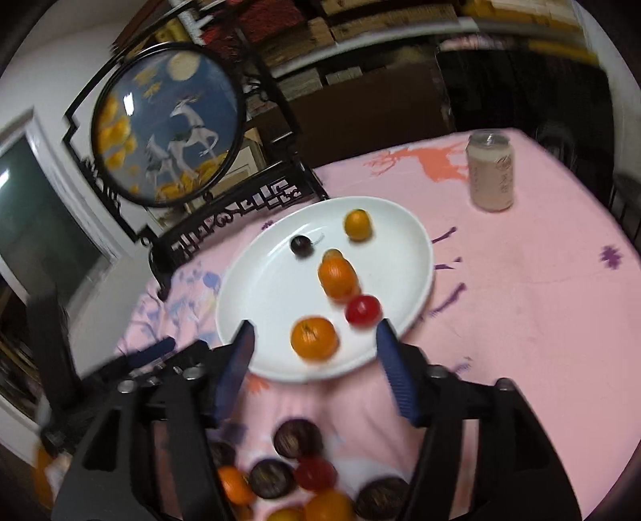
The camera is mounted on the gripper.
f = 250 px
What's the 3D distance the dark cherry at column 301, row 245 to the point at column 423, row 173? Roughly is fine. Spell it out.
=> Twenty-four centimetres
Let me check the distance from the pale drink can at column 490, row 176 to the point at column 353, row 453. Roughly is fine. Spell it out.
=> Thirty-one centimetres
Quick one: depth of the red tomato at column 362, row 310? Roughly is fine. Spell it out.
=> Twenty-one centimetres
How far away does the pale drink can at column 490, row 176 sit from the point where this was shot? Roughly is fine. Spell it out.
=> Twenty-two centimetres
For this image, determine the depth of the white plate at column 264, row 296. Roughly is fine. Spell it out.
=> Thirty-one centimetres
